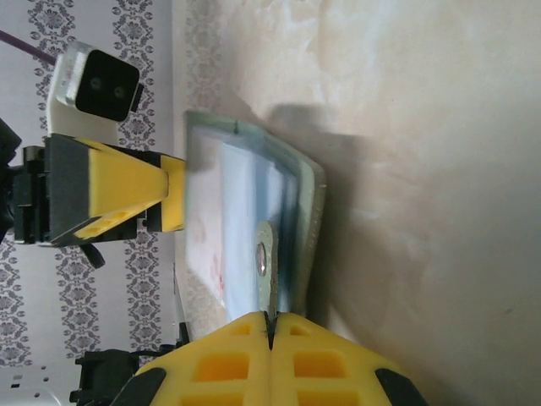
Question: I need the actual distance from the spot at column 199, row 319 to the spot at column 424, row 304, not the on-screen one. Reply in plain English.
Answer: Best guess: 36.2 cm.

Question: which of the spot at column 352, row 346 and the spot at column 199, row 319 does the camera see from farther away
Reply in plain English.
Answer: The spot at column 199, row 319 is the more distant one.

Question: Please report the distance between the lens and the spot at column 172, row 65. Reply in plain English.
Answer: Its depth is about 65.9 cm.

